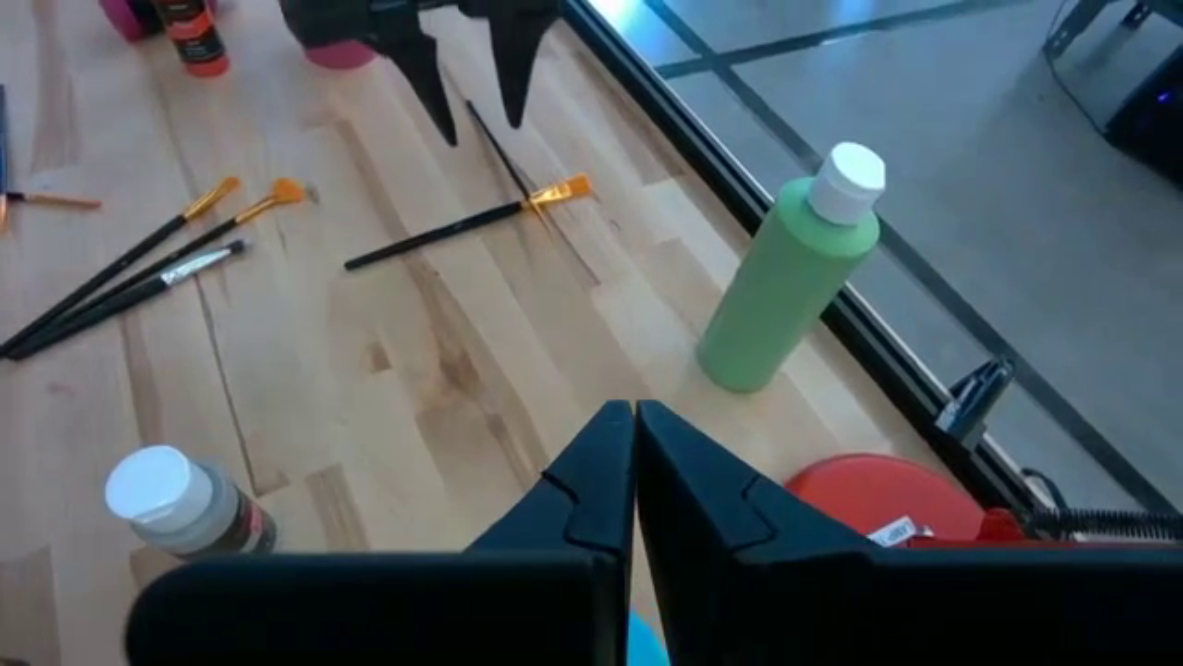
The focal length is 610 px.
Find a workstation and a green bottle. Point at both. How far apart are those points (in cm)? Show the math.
Workstation: at (379, 389), depth ≈ 34.7 cm
Green bottle: at (819, 230), depth ≈ 26.8 cm
Difference in the image plane ≈ 23.7 cm
Depth difference = 34.7 - 26.8 = 7.9 cm
Straight-line distance = √(difference in the image plane² + depth difference²) = √(23.7² + 7.9²) = 25.0 cm
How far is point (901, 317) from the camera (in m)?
1.53
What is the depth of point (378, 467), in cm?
32.3
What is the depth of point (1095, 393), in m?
1.47
